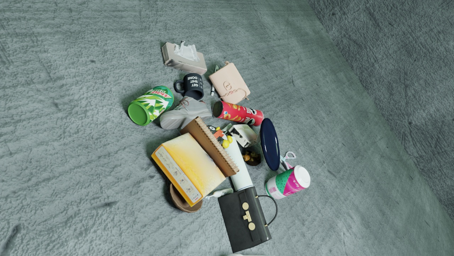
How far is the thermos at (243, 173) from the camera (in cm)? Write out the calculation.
Edge pixels: (228, 136), (248, 187)
Real size across the view ~ 19.8 cm
Size in pixels = sqrt((248 - 228)**2 + (187 - 136)**2) = 55 px
Focal length ~ 330 px
Depth = focal length * real size / size in pixels = 330 * 19.8 / 55 = 118.8 cm
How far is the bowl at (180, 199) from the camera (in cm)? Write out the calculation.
Edge pixels: (169, 189), (201, 207)
Real size across the view ~ 10.9 cm
Size in pixels = sqrt((201 - 169)**2 + (207 - 189)**2) = 37 px
Depth = focal length * real size / size in pixels = 330 * 10.9 / 37 = 97.2 cm
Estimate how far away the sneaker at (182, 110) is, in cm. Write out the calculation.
Edge pixels: (159, 123), (206, 104)
Real size across the view ~ 17.0 cm
Size in pixels = sqrt((206 - 159)**2 + (123 - 104)**2) = 51 px
Depth = focal length * real size / size in pixels = 330 * 17.0 / 51 = 110.0 cm
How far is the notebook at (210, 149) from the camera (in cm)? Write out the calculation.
Edge pixels: (187, 124), (236, 173)
Real size across the view ~ 22.2 cm
Size in pixels = sqrt((236 - 187)**2 + (173 - 124)**2) = 69 px
Depth = focal length * real size / size in pixels = 330 * 22.2 / 69 = 106.2 cm
